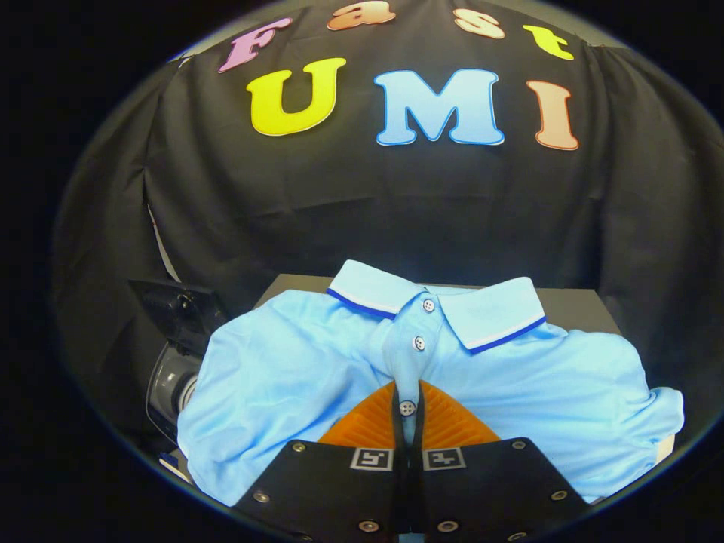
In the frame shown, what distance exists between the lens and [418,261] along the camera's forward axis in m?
0.766

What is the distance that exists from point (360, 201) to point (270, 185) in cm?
29.1

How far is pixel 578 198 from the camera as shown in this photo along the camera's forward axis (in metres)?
0.514

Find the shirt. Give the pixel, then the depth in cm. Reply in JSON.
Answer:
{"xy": [286, 369], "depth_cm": 15.7}

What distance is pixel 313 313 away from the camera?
0.697 ft

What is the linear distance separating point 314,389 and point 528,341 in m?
0.158

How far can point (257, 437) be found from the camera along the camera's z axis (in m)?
0.111

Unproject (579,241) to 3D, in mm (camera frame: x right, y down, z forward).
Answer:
(703, -128, 575)

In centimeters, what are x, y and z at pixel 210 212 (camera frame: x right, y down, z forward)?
(-54.4, -23.5, 72.0)

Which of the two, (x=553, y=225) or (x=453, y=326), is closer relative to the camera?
(x=453, y=326)

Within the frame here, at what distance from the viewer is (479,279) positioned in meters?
0.756

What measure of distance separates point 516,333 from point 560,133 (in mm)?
729

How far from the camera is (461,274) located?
2.487 ft

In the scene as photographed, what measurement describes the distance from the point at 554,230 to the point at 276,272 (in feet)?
3.121

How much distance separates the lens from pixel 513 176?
21.49 inches

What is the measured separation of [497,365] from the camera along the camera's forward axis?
13.6 cm

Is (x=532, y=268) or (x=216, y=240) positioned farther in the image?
(x=216, y=240)

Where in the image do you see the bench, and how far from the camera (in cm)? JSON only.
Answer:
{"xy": [573, 309], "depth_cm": 17.6}

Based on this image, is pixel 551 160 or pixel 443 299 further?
pixel 551 160

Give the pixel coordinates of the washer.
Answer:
(177,354)
